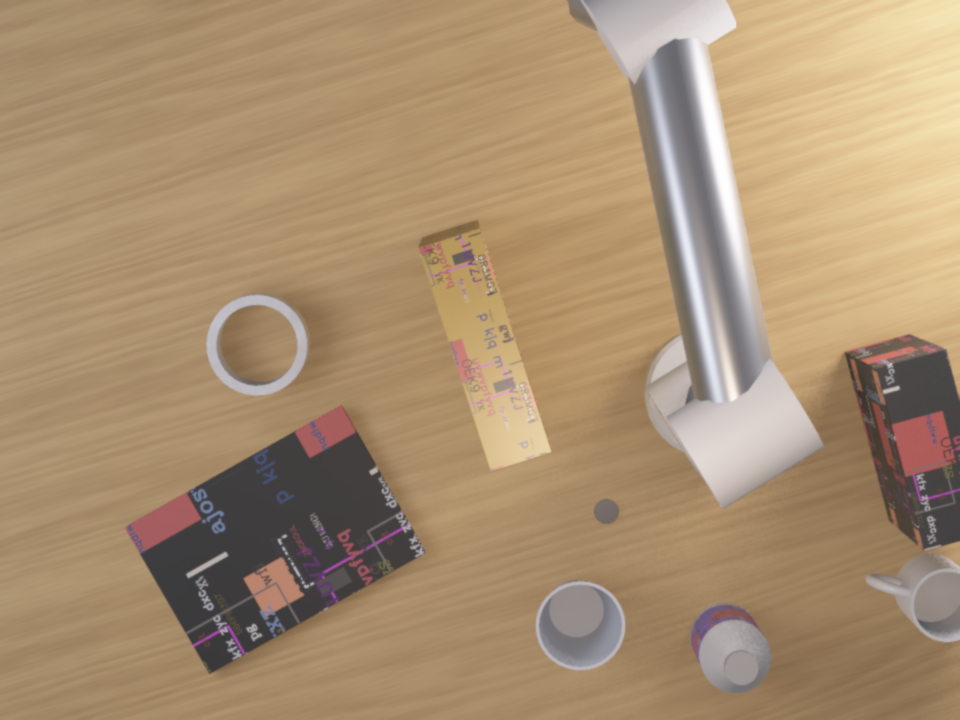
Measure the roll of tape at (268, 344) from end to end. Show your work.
Actual span ~ 9.5 cm
Edges: (207, 344), (309, 344)
Span in pixels = 309 - 207 = 102 px
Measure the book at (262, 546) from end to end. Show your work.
Actual span ~ 23.7 cm
Edges: (167, 600), (383, 478)
Span in pixels = sqrt((383 - 167)**2 + (600 - 478)**2) = 248 px
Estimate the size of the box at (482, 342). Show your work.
Actual span ~ 21.0 cm
Edges: (446, 230), (521, 462)
Span in pixels = sqrt((521 - 446)**2 + (462 - 230)**2) = 244 px
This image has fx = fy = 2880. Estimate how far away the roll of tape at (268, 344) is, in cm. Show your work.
Depth = focal length * actual span / span in pixels = 2880 * 9.5 / 102 = 268.2 cm
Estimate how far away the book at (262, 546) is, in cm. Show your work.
Depth = focal length * actual span / span in pixels = 2880 * 23.7 / 248 = 275.2 cm
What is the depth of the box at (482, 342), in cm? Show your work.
Depth = focal length * actual span / span in pixels = 2880 * 21.0 / 244 = 247.9 cm
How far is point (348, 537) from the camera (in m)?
2.73
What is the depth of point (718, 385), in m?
2.43
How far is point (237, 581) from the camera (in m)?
2.74
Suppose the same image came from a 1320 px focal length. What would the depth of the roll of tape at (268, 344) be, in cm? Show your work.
Depth = focal length * actual span / span in pixels = 1320 * 9.5 / 102 = 122.9 cm
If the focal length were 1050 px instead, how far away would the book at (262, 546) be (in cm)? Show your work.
Depth = focal length * actual span / span in pixels = 1050 * 23.7 / 248 = 100.3 cm
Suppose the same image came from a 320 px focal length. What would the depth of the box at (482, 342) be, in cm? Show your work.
Depth = focal length * actual span / span in pixels = 320 * 21.0 / 244 = 27.5 cm
